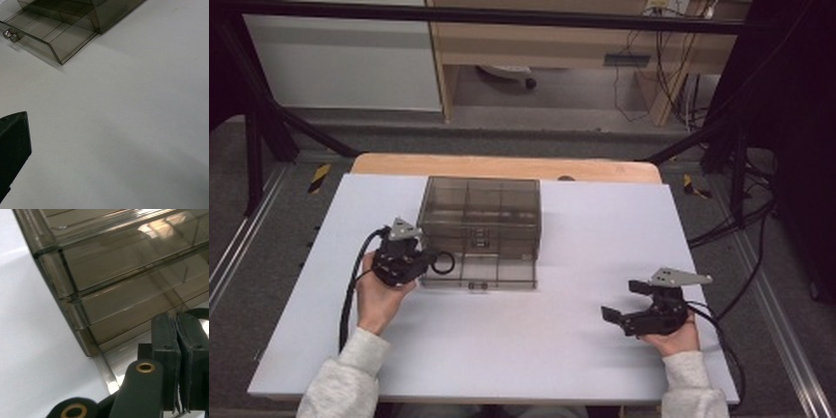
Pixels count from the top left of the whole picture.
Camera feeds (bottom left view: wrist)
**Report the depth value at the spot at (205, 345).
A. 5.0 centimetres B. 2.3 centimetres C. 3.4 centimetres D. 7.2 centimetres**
D

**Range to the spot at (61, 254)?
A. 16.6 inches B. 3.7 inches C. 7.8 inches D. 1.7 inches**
B

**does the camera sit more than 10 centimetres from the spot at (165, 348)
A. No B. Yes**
A

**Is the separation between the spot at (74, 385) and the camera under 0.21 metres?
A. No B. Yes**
B

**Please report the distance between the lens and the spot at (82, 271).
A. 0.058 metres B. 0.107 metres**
B

